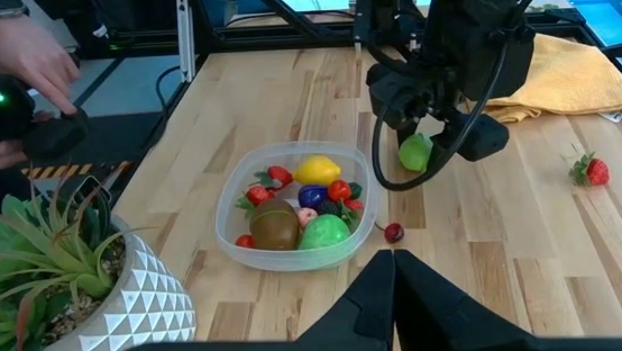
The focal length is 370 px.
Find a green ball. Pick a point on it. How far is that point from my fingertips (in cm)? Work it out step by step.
Where the fingertips would meet: pixel (397, 264), depth ≈ 10.9 cm
Green ball: pixel (326, 233), depth ≈ 36.8 cm
Ahead = object depth − fingertip depth = 36.8 − 10.9 = 25.9 cm
Right of the fingertips ≈ -4.7 cm
Down from the fingertips ≈ 1.3 cm
Straight-line distance = √(ahead² + right² + down²) = √(25.9² + (-4.7)² + 1.3²) = 26.4 cm
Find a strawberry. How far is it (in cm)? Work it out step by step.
Pixel: (587, 172)
Opposite edges: (589, 154), (589, 185)
Span in pixels = 185 − 154 = 31 px
Real span ≈ 3.7 cm
Depth = focal length × real span ÷ span in pixels = 370 × 3.7 ÷ 31 = 44.2 cm
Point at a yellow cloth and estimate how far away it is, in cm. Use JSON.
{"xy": [575, 84], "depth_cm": 53.7}
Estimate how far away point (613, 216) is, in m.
0.410
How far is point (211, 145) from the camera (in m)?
0.534
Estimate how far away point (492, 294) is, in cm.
35.8
